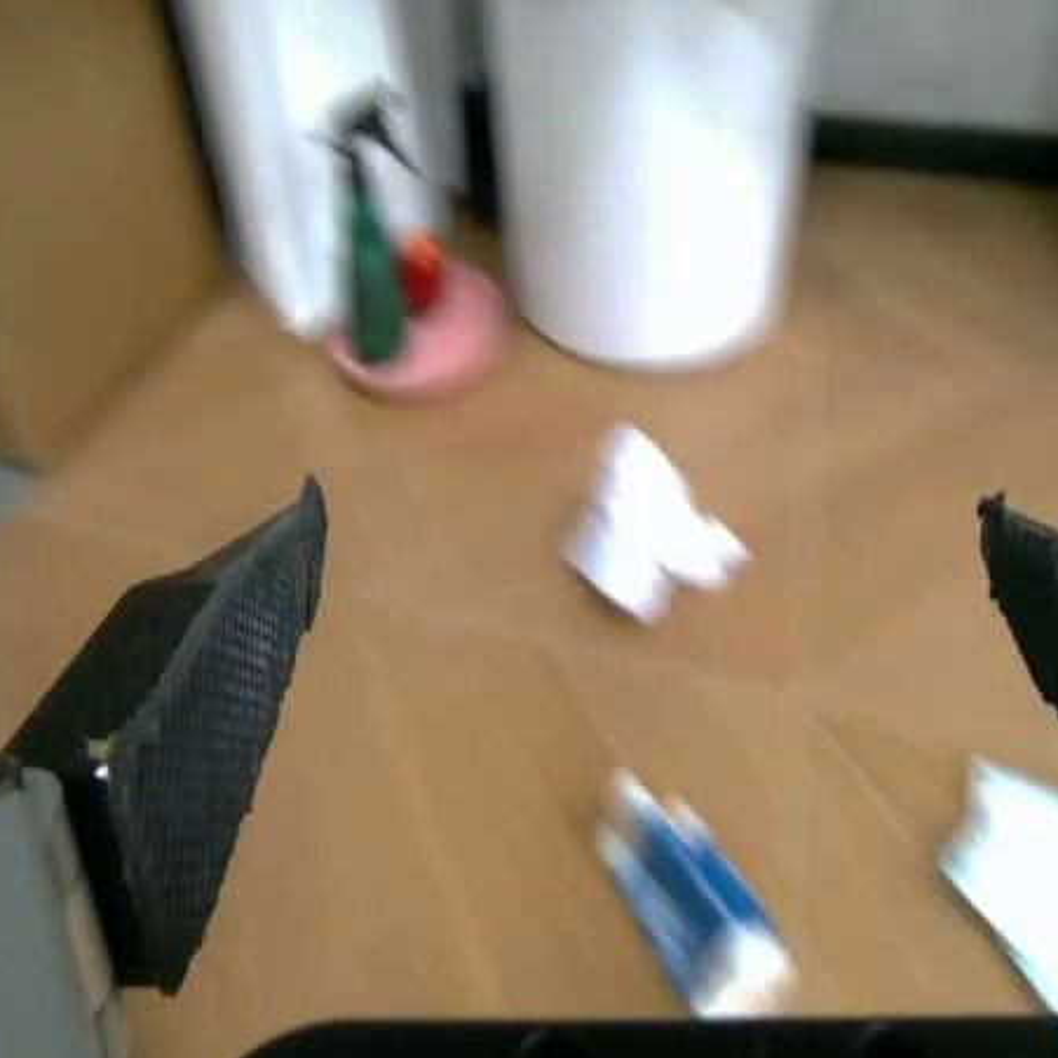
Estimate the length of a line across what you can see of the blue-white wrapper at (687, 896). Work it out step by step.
Physical span ~ 7.0 cm
Edges: (641, 924), (734, 870)
Span in the image = sqrt((734 - 641)**2 + (924 - 870)**2) = 108 px
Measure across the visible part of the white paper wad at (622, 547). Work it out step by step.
Physical span ~ 11.6 cm
Edges: (585, 580), (688, 491)
Span in the image = sqrt((688 - 585)**2 + (580 - 491)**2) = 136 px
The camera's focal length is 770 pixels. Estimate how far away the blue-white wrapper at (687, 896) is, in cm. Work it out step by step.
Depth = focal length * physical span / span in the image = 770 * 7.0 / 108 = 49.9 cm
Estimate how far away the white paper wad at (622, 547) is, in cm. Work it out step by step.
Depth = focal length * physical span / span in the image = 770 * 11.6 / 136 = 65.7 cm
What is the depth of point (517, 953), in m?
0.517
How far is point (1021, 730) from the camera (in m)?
0.602
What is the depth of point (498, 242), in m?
1.110
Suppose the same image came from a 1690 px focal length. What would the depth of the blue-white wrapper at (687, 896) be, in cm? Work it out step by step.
Depth = focal length * physical span / span in the image = 1690 * 7.0 / 108 = 109.5 cm
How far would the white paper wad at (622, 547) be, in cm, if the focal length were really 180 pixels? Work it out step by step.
Depth = focal length * physical span / span in the image = 180 * 11.6 / 136 = 15.4 cm
